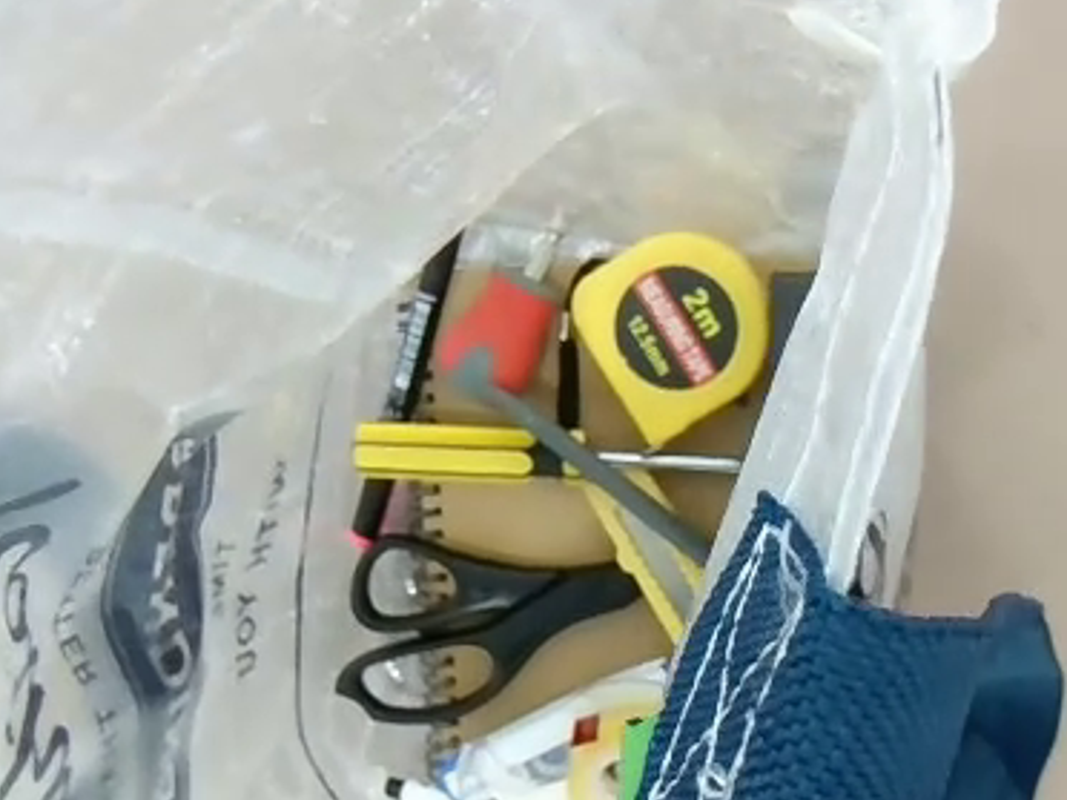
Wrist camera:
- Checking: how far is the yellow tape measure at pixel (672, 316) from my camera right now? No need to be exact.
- 14 inches
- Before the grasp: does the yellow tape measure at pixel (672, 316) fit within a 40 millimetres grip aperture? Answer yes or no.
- No
